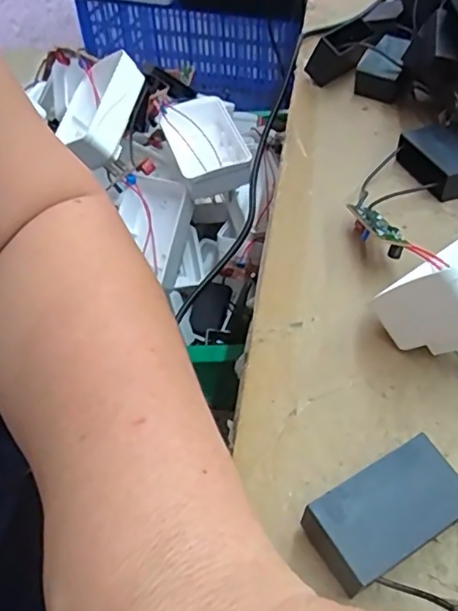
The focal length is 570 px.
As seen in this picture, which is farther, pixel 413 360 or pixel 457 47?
pixel 457 47

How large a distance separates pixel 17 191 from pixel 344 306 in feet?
0.454

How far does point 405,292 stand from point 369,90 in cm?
23.0

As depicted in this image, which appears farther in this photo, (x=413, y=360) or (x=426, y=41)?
(x=426, y=41)

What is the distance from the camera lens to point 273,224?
0.293 metres

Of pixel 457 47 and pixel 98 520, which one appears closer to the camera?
pixel 98 520

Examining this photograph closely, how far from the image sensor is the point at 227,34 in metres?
1.597

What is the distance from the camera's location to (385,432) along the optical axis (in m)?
0.203

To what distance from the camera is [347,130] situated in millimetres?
371

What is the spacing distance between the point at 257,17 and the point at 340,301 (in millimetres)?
1417

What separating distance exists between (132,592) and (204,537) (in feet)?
0.063

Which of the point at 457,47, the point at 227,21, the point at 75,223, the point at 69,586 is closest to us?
the point at 69,586

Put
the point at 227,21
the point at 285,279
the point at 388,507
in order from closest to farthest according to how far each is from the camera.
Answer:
the point at 388,507 → the point at 285,279 → the point at 227,21

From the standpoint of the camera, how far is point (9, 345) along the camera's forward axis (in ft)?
0.668

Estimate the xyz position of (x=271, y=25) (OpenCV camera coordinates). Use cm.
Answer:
(11.4, -69.0, 147.1)

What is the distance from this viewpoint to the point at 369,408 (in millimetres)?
212

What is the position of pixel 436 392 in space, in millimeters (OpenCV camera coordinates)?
(83, 35, 217)

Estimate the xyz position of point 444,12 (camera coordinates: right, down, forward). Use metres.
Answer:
(0.121, -0.162, 0.319)

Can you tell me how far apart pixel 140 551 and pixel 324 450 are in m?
0.098

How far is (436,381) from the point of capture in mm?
220

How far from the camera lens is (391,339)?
0.234 meters

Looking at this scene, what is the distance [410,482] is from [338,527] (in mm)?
28

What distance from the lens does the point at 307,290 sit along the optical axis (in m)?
0.260
